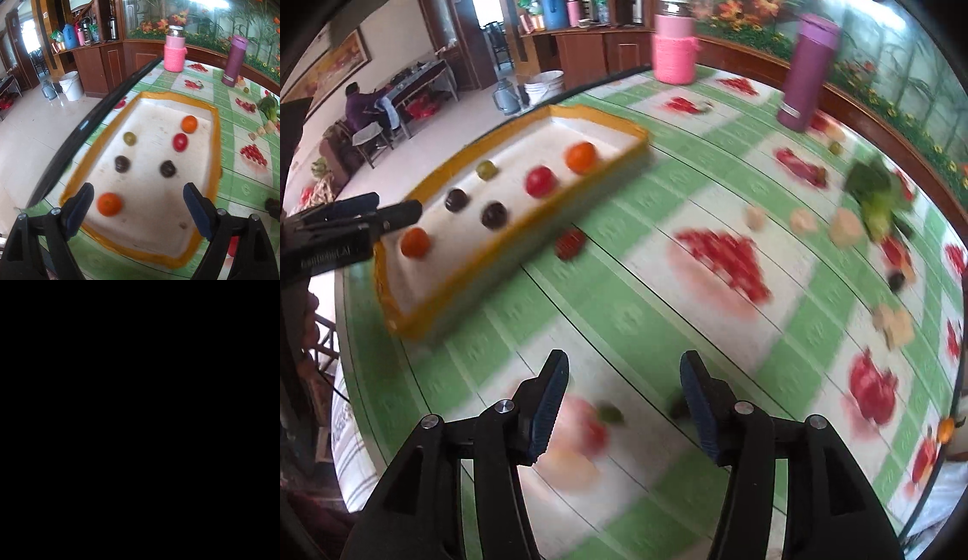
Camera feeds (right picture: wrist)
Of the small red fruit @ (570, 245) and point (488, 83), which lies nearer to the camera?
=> The small red fruit @ (570, 245), it seems.
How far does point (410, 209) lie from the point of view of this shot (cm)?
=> 13.5 centimeters.
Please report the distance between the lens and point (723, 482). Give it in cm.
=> It's roughly 13.4 centimeters from the lens.
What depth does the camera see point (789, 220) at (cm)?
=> Approximately 22.4 centimeters.
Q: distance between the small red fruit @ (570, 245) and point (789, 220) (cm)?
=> Just about 21.4 centimeters.
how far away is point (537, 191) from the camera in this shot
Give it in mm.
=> I'd say 238 millimeters.
